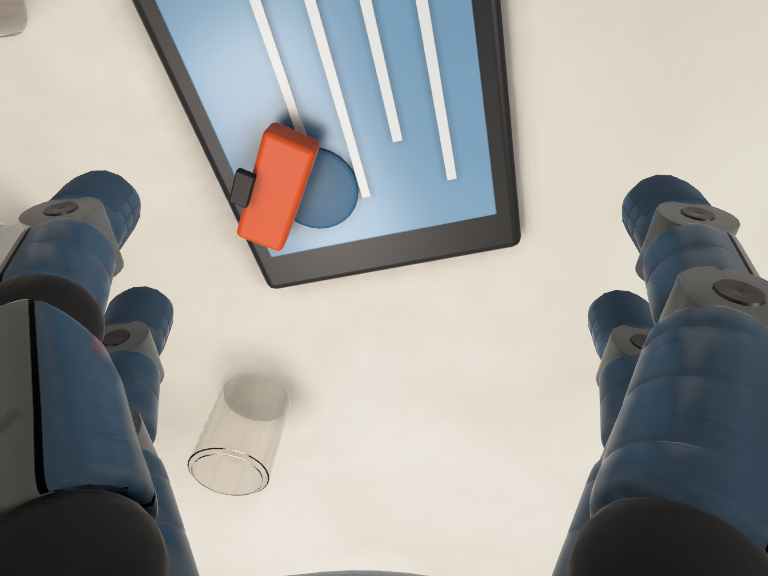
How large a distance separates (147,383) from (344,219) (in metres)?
0.39

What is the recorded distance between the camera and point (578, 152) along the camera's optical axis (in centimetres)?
46.8

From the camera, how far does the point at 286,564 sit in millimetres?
1051

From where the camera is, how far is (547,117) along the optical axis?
45.0cm

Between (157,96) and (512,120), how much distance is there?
35.7 centimetres

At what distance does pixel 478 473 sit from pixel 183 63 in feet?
2.44

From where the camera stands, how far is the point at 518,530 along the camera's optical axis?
907 millimetres

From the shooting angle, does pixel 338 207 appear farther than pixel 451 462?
No

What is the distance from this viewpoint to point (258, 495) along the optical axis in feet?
2.90

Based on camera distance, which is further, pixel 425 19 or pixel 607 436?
pixel 425 19

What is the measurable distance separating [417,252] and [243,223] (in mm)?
191

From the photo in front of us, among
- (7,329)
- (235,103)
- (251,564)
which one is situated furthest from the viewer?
(251,564)

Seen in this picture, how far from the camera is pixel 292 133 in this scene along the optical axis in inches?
16.70

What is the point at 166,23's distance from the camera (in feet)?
1.30

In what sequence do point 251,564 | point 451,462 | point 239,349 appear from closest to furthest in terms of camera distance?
point 239,349 → point 451,462 → point 251,564

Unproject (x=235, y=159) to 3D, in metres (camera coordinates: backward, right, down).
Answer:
(-0.464, -0.151, -0.131)

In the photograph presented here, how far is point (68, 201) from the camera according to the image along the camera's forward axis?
4.13 inches

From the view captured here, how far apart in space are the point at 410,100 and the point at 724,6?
27.7cm

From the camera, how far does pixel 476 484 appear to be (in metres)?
0.82

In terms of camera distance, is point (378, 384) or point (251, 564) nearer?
point (378, 384)

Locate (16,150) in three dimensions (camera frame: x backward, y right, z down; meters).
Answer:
(-0.500, -0.403, -0.151)

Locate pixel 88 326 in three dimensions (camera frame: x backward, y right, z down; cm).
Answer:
(-7.7, -5.0, 0.7)

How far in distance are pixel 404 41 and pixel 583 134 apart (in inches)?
7.96
